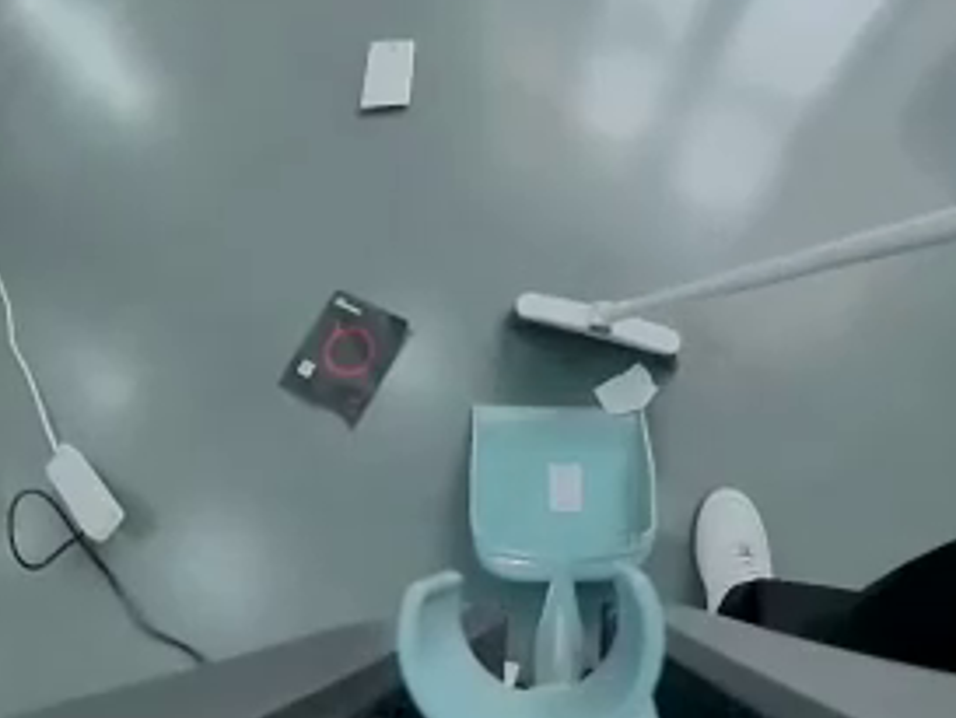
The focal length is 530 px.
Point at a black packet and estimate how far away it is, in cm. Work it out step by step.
Pixel: (348, 355)
Endpoints: (315, 408), (374, 305)
Span in pixels = √((374 − 315)² + (408 − 305)²) = 119 px
Real span ≈ 18.3 cm
Depth = focal length × real span / span in pixels = 530 × 18.3 / 119 = 81.5 cm
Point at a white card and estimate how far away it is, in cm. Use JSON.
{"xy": [383, 82], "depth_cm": 96.2}
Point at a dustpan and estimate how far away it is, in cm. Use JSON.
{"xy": [565, 492], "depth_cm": 73.1}
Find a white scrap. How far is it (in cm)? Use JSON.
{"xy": [621, 390], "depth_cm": 79.3}
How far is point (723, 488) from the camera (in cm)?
75.4
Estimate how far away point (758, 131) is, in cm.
100.0
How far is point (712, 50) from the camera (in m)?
1.075
